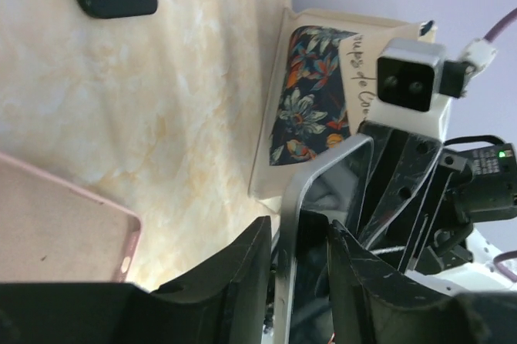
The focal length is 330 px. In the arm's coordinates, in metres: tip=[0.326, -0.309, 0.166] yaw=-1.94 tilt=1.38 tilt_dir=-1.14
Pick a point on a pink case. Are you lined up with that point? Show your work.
Pink case: at (48, 232)
Where the gripper would land if it went straight down: (39, 211)
Gap right in the image: about 0.005 m
Gap up in the image: about -0.014 m
Image right, in the arm's axes = (cos(yaw), sin(yaw)) = (cos(-1.94), sin(-1.94)) = (-0.361, -0.933)
Image up, in the arm's axes = (-sin(yaw), cos(yaw)) = (0.933, -0.361)
Move = gap right * image right + gap up * image up = 0.005 * (-0.361, -0.933) + (-0.014) * (0.933, -0.361) = (-0.015, 0.000) m
New position = tip + move = (0.326, -0.309) + (-0.015, 0.000) = (0.311, -0.309) m
Distance to move = sqrt((-0.015)^2 + 0.000^2) = 0.015 m
Lined up (within 0.02 m)? 0.015 < 0.02, so yes
